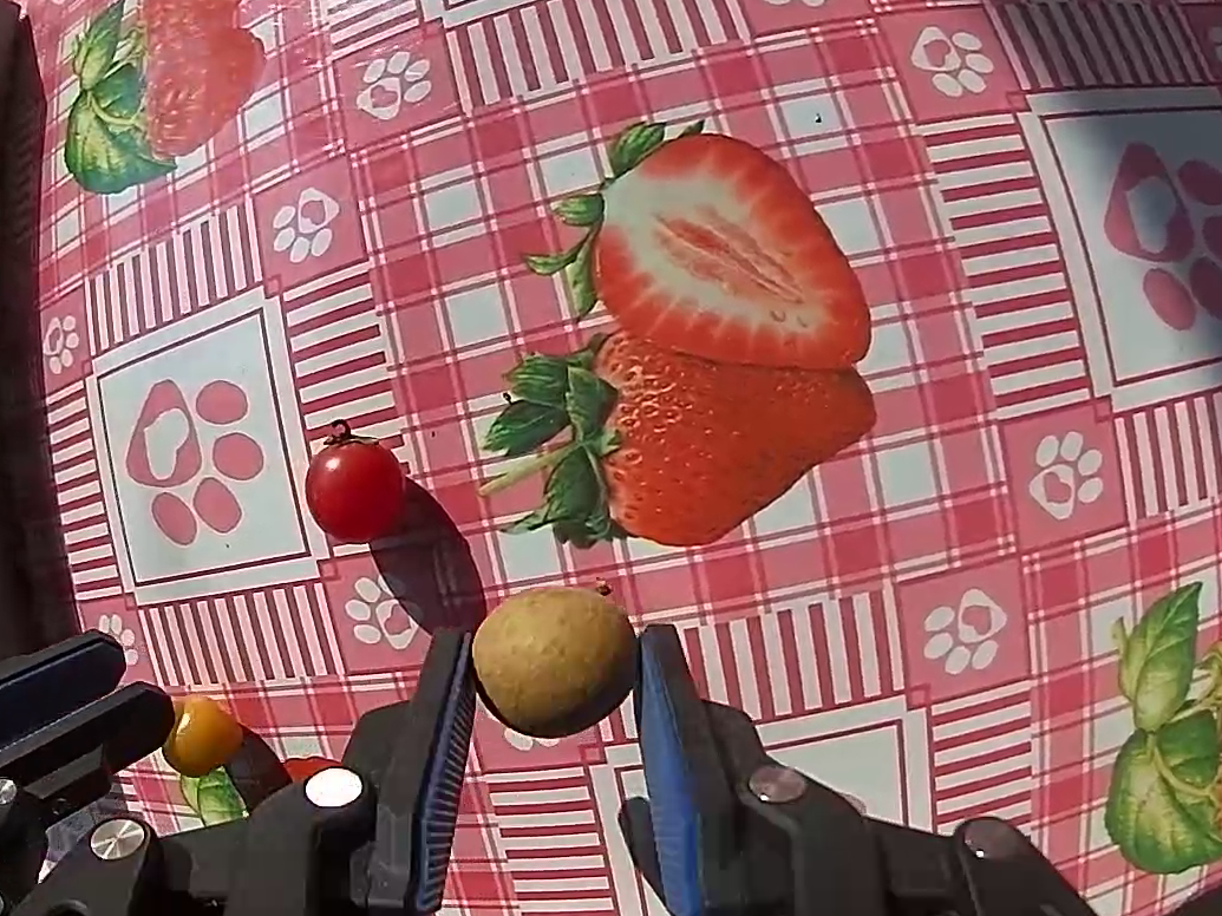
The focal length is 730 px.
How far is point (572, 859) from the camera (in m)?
0.154
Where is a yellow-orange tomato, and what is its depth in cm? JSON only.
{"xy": [203, 740], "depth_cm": 16.1}
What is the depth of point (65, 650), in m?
0.147
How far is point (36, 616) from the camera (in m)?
0.195
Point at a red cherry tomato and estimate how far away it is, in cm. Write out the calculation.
Pixel: (354, 478)
Endpoints: (309, 466), (400, 514)
Span in pixels = √((400 − 309)² + (514 − 466)²) = 103 px
True span ≈ 2.1 cm
Distance from the camera = focal length × true span ÷ span in pixels = 730 × 2.1 ÷ 103 = 14.9 cm
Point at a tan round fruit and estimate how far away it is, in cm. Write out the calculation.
Pixel: (551, 654)
Endpoints: (472, 663), (634, 663)
Span in pixels = 634 − 472 = 162 px
True span ≈ 2.5 cm
Distance from the camera = focal length × true span ÷ span in pixels = 730 × 2.5 ÷ 162 = 11.3 cm
